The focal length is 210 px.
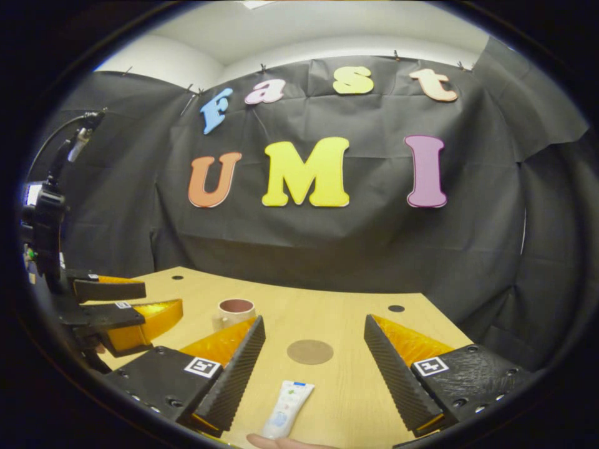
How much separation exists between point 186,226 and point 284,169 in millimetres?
614

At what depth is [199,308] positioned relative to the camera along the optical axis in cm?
50.1

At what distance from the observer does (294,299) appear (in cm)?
65.5

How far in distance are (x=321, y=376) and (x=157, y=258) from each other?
4.114 feet

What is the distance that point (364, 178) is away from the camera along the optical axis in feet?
2.324

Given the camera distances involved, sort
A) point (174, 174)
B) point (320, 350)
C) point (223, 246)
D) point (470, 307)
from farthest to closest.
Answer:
point (174, 174) → point (223, 246) → point (470, 307) → point (320, 350)

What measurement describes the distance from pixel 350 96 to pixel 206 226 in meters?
0.992

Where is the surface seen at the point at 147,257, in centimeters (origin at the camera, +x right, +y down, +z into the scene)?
(-98.7, 22.6, 99.1)

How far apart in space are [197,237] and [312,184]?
644 mm

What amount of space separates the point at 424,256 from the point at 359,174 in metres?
0.435

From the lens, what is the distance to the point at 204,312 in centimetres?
47.9

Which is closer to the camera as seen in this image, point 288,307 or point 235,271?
point 288,307

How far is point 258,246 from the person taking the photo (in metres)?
0.836

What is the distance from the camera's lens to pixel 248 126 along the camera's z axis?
905 mm

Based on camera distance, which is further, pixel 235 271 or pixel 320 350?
pixel 235 271

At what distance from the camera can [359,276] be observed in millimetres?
734

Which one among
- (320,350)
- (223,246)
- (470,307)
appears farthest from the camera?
(223,246)

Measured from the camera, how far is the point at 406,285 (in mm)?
668

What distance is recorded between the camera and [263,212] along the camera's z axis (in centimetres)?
85.6

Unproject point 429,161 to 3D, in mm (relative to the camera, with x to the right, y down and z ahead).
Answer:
(464, -267, 578)

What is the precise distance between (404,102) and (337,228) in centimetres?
71.1

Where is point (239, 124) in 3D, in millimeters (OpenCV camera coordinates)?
(-334, -613, 924)

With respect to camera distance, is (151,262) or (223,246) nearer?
(223,246)
